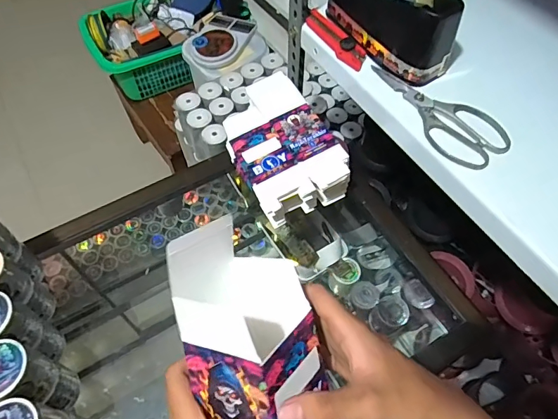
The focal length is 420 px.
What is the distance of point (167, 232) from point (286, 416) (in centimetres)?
99.5

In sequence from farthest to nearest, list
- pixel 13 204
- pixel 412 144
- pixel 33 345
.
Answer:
pixel 13 204 → pixel 412 144 → pixel 33 345

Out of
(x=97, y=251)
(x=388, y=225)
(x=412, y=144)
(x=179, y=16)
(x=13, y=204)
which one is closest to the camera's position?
(x=412, y=144)

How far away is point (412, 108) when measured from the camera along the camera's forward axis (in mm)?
533

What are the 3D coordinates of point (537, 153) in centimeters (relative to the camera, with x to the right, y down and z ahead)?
(46.2, -10.1, 74.9)

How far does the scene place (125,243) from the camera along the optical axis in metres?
1.192

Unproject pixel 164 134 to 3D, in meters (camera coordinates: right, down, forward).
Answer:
(-0.386, -0.254, 1.388)

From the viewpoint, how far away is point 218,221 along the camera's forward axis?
32.8 cm

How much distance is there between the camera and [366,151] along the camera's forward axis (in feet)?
2.869

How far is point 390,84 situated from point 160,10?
46.75 inches

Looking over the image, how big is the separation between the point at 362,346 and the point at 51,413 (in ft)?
1.053

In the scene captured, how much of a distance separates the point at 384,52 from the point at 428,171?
0.177 meters

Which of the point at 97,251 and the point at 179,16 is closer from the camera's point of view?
the point at 97,251

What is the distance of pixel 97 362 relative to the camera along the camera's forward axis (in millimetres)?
1055

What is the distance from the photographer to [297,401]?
0.915 feet

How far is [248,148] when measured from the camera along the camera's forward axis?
62.2 centimetres

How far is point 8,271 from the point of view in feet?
1.523

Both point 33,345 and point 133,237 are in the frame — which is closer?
point 33,345

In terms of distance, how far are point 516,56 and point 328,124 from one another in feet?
1.525

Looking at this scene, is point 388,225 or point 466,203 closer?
point 466,203

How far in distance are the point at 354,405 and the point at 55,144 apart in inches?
101.42

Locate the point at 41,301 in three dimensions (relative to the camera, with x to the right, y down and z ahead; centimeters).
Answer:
(-30.0, 11.6, 52.7)

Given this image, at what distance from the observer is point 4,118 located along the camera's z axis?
2149 millimetres
